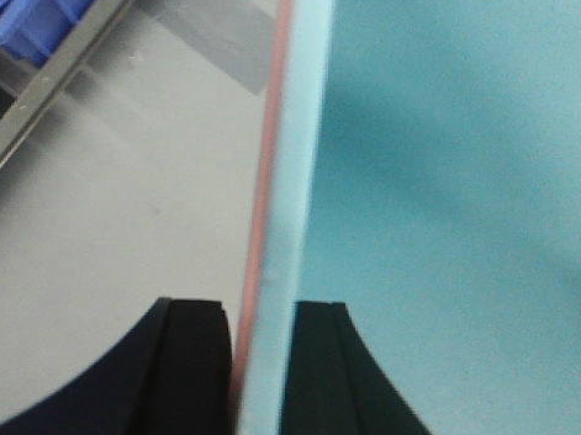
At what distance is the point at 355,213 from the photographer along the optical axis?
8.34 inches

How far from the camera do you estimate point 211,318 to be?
104 mm

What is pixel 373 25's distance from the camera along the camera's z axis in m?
0.206

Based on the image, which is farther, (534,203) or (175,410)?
(534,203)

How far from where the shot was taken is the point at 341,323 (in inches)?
3.99

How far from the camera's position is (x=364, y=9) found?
0.671 feet

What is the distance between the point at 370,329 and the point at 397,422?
122 mm

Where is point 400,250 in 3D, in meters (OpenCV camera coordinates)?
(0.036, 0.011, 0.205)

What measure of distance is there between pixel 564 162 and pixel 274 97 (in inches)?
5.60

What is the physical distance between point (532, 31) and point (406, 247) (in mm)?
80

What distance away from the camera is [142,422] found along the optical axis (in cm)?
7.5

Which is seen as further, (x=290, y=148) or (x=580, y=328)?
(x=580, y=328)

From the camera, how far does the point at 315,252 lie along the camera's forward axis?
8.24 inches

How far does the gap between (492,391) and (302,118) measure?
137 mm

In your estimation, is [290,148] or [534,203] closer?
[290,148]

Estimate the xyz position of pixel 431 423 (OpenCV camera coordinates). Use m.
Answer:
(0.043, 0.063, 0.191)

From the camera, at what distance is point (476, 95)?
20.5 cm

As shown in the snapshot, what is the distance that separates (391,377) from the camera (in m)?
0.197

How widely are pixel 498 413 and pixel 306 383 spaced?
0.429 ft

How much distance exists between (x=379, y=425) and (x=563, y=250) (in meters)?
0.142

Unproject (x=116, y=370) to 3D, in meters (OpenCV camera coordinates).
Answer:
(-0.024, 0.021, 0.083)
